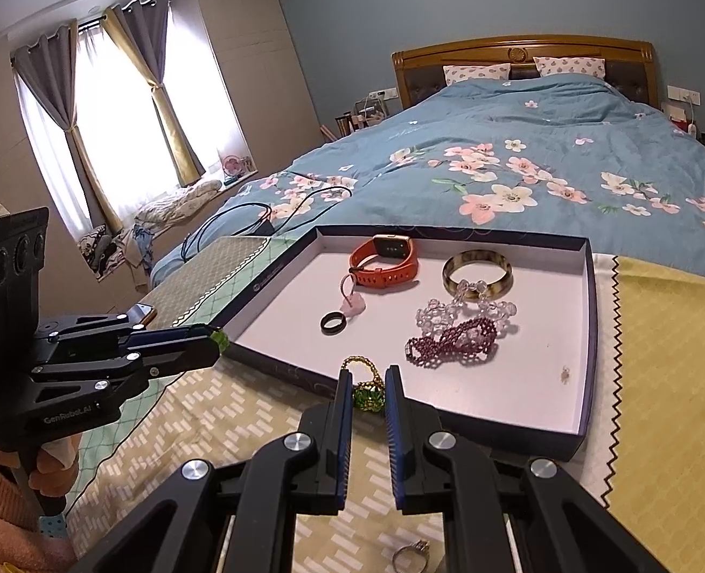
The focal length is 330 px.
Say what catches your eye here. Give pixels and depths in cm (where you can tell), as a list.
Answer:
- orange watch (386, 262)
- black ring (335, 322)
- silver ring (411, 561)
- yellow cloth (688, 410)
- tortoiseshell bangle (477, 273)
- dark blue box lid (588, 356): 15.9 cm

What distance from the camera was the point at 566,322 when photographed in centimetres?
20.7

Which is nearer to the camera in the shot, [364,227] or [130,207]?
[364,227]

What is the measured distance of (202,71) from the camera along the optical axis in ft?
6.676

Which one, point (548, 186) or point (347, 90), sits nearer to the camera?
point (548, 186)

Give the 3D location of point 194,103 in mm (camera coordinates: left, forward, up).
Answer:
(1287, 2154, 1485)

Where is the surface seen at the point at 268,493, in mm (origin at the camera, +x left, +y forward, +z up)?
(19, 60, -44)

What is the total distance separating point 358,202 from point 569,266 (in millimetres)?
447

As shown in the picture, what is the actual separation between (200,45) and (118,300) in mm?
1986

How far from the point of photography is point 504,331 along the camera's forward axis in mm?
221

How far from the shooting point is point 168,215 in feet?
6.443

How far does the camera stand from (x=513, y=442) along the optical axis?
143mm

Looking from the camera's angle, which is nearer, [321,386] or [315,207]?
[321,386]

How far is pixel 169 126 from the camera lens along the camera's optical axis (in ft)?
6.799

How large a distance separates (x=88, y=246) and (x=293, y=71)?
2.178 meters

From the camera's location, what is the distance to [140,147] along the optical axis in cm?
198.3

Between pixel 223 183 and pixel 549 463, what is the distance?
105.62 inches

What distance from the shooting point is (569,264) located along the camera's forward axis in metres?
0.245
